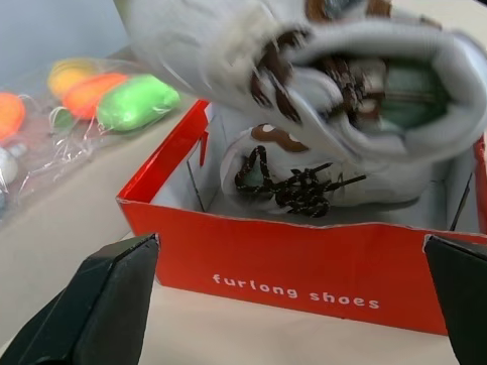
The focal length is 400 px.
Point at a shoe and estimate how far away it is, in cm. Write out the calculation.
Location: (270, 172)
Endpoints: (223, 157), (400, 202)
Apparent size = √((400 - 223)² + (202 - 157)²) = 183 px
Physical size ≈ 12.9 cm
Depth = focal length × physical size / apparent size = 400 × 12.9 / 183 = 28.2 cm
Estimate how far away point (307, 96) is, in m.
0.13
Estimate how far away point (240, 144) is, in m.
0.29
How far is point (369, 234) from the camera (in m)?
0.18
